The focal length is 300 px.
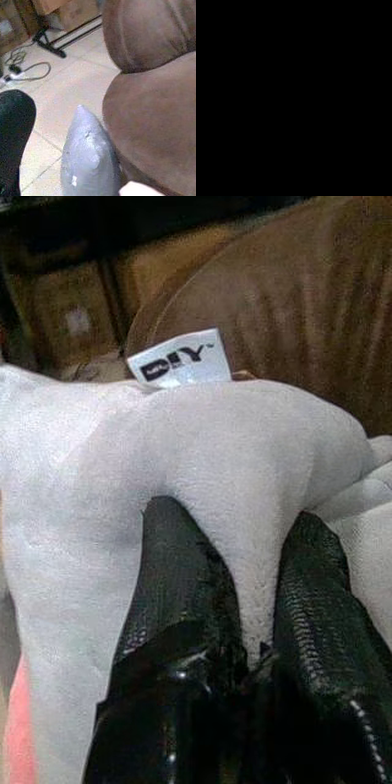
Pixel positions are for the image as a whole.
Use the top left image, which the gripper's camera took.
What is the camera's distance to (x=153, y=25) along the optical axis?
2.757 feet

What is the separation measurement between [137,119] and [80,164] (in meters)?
0.17

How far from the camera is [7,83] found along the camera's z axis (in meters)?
1.86

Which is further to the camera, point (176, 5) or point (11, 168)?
point (176, 5)

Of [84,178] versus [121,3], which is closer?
[84,178]

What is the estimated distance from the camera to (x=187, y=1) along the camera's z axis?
2.764ft

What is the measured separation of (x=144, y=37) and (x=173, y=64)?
122 mm

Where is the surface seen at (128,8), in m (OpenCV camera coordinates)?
(0.087, -0.250, 0.814)

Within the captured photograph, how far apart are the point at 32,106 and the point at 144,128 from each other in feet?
1.99

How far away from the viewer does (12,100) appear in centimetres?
8.6

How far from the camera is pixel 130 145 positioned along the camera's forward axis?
27.12 inches

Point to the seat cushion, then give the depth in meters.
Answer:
(173,109), 0.687 meters

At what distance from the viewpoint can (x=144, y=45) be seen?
85.0 centimetres

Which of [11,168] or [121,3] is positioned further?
[121,3]

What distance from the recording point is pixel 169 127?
2.146ft

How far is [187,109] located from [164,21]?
307mm

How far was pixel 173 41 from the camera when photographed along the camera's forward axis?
883mm

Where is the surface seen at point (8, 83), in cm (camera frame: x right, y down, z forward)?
(-55.8, -9.1, 186.1)
